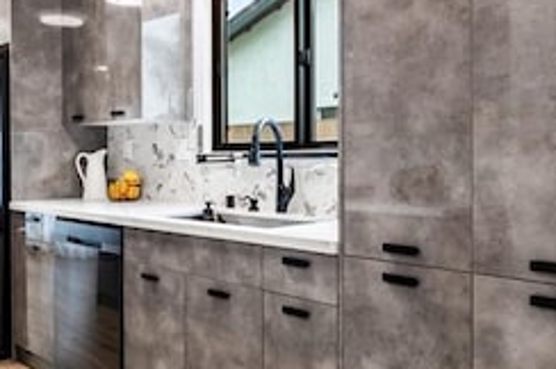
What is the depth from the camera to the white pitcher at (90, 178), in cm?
401.2
